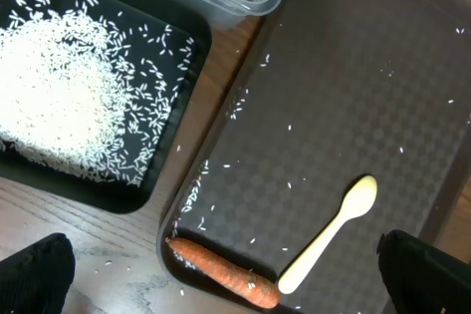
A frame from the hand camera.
Query: Please report the left/right offset of the orange carrot stick from the gripper. Tell me briefly.
Result: 17 millimeters right, roughly.
Query: What advance is still needed to bring the fingertips level with the orange carrot stick? Tell me briefly.
Result: 156 millimeters from the fingertips.
Query: Using the camera on my hand, how far up or down is the orange carrot stick from where I point? Tell me briefly.
Result: Target offset 201 millimeters down.
